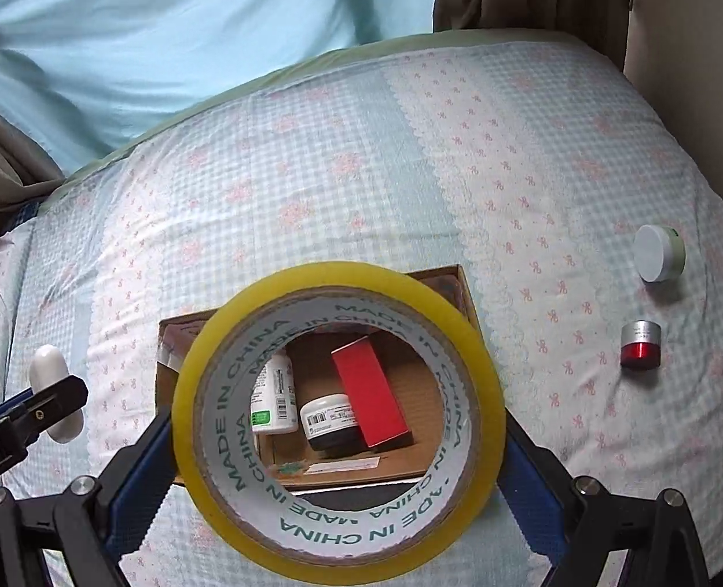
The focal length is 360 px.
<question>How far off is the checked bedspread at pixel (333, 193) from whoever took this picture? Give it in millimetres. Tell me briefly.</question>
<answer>471mm, roughly.</answer>
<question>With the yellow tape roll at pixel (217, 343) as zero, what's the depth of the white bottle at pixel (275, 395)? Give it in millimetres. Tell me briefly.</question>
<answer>246mm more distance.</answer>
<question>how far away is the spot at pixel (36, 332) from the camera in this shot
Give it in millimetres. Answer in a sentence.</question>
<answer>The spot at pixel (36, 332) sits about 524mm away.</answer>
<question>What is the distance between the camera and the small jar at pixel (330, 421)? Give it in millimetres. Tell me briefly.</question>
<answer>About 315mm.</answer>
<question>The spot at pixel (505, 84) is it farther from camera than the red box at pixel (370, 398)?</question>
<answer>yep</answer>
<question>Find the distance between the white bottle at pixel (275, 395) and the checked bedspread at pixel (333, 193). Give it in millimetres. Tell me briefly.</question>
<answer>Looks like 278mm.</answer>
